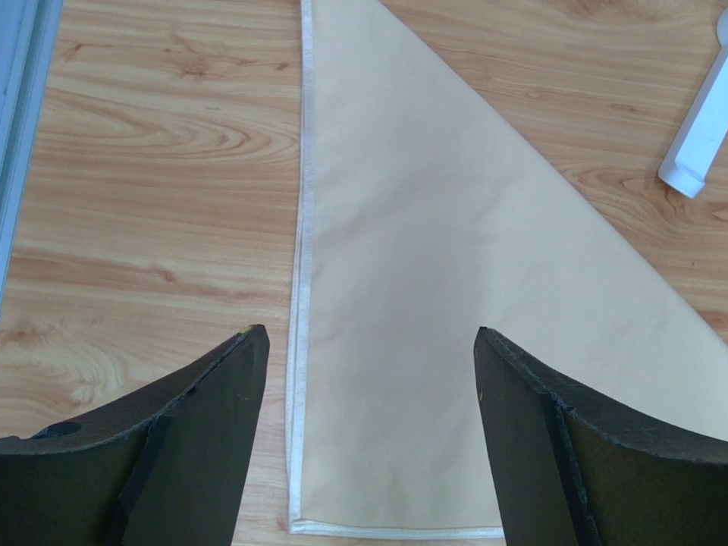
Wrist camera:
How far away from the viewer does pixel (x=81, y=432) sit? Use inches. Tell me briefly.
Estimated at 2.8 inches.
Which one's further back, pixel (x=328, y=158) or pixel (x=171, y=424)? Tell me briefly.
Pixel (x=328, y=158).
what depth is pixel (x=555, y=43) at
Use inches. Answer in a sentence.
It's 16.7 inches away.
